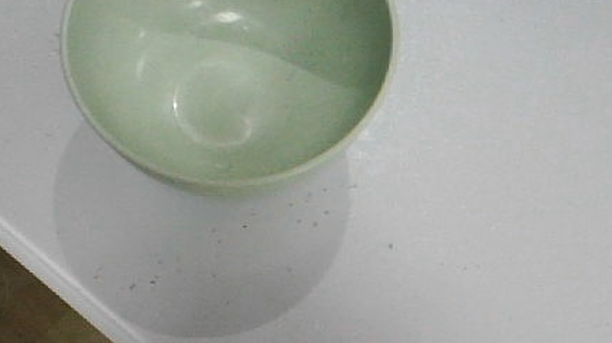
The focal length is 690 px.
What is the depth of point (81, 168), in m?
0.330
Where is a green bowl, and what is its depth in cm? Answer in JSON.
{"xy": [229, 57], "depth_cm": 33.3}
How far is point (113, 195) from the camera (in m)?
0.326
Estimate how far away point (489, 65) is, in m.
0.348
